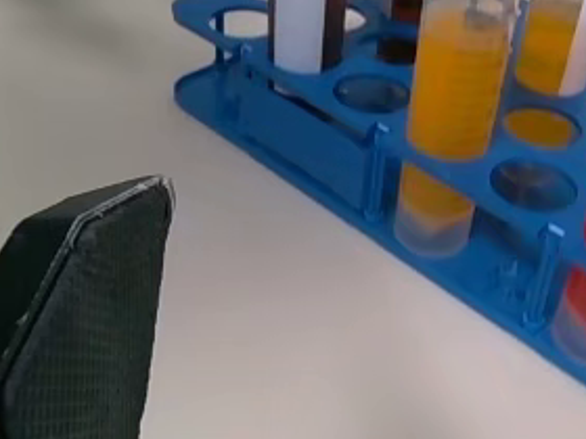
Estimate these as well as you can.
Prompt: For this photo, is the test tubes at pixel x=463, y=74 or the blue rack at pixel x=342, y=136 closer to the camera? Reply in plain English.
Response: The nearer one is the test tubes.

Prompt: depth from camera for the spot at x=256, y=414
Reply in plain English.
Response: 9 inches.

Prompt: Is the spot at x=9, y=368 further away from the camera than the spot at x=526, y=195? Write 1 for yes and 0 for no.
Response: 0

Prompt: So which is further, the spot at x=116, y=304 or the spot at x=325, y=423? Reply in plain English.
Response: Probably the spot at x=325, y=423.

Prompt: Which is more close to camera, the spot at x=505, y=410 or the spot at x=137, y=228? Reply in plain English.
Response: The spot at x=137, y=228 sits closer.

